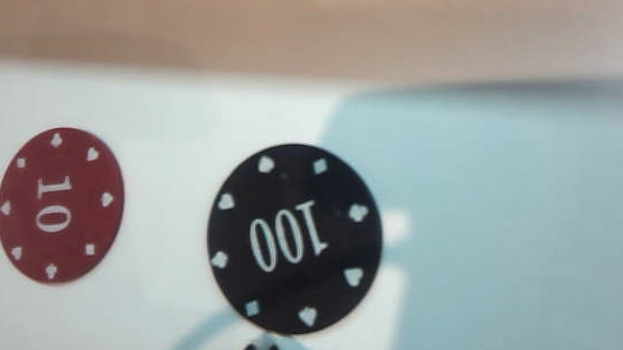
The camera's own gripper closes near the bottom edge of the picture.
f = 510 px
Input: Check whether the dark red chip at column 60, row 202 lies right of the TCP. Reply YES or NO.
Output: NO.
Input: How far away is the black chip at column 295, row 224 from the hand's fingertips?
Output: 2.6 cm.
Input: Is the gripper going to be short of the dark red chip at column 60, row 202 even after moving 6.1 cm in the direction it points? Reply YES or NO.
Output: NO.
